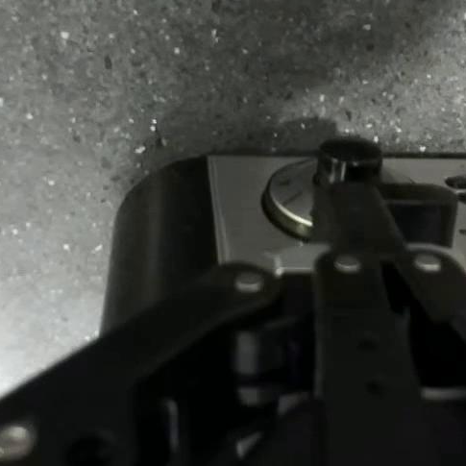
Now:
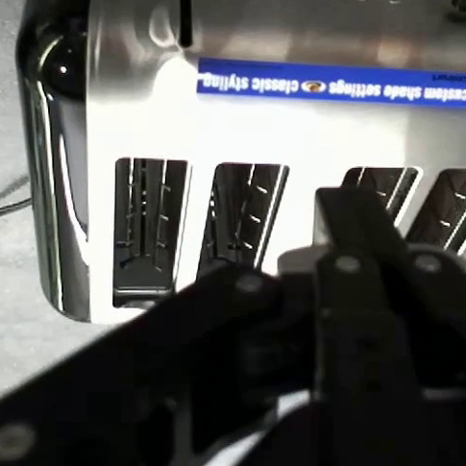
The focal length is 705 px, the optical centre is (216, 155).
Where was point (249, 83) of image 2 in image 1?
out of view
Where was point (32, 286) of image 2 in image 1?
out of view
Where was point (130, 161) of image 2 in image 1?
out of view
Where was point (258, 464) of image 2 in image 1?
on the gripper
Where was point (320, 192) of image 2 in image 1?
moved
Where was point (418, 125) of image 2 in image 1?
out of view
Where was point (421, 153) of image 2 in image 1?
out of view
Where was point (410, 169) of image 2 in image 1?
out of view
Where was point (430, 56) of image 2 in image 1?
out of view
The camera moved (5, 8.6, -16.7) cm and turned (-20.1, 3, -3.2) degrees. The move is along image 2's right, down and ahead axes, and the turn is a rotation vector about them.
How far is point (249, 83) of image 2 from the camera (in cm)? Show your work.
Same point in image 1: out of view, so can't triangulate
Estimated depth ≈ 30.5 cm
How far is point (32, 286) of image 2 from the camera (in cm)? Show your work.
Same point in image 1: out of view, so can't triangulate
Estimated depth ≈ 74.0 cm
